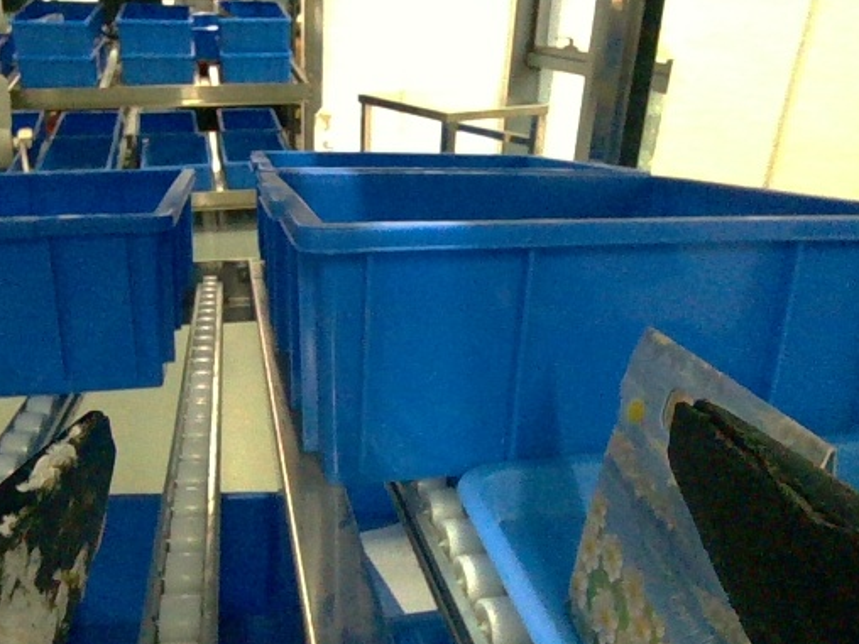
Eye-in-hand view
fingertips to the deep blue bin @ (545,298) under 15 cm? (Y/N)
N.

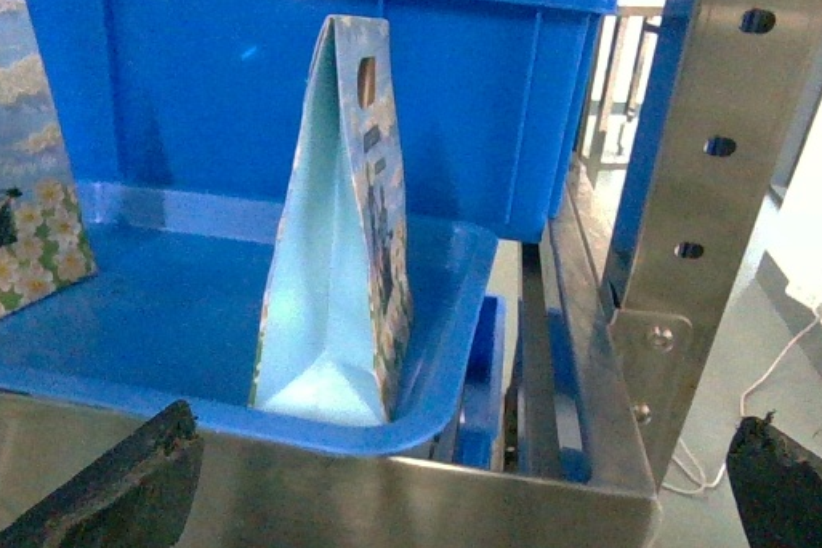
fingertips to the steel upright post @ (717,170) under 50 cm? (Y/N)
Y.

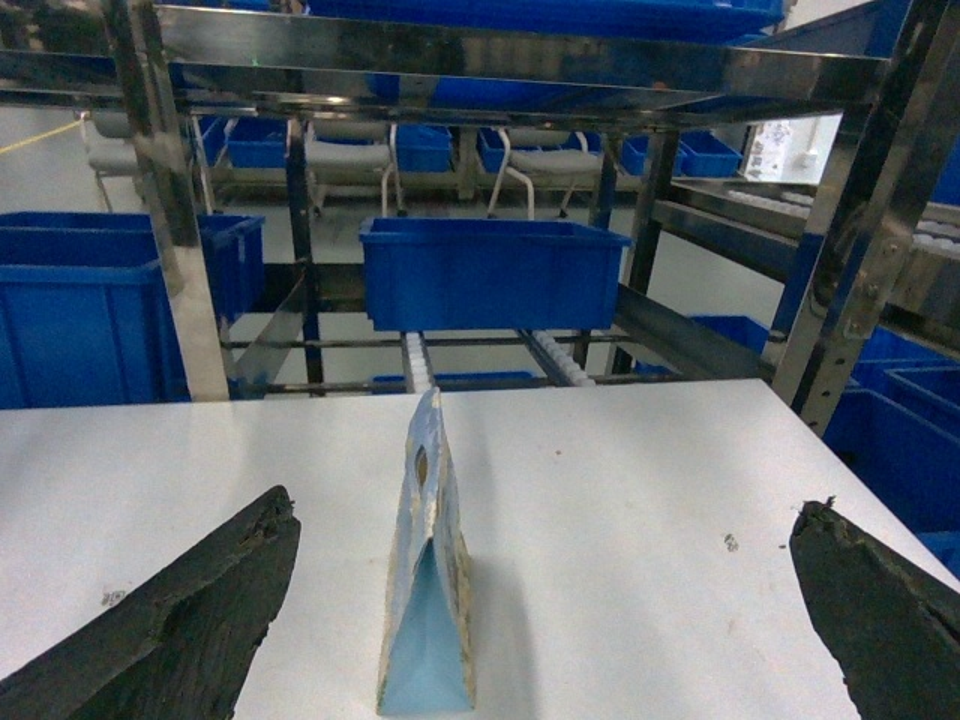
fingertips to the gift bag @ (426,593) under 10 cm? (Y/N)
N.

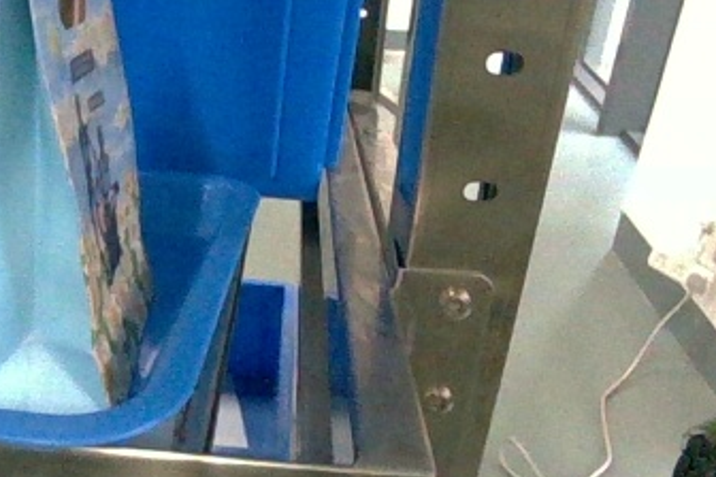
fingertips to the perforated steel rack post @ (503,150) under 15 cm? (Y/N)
N.

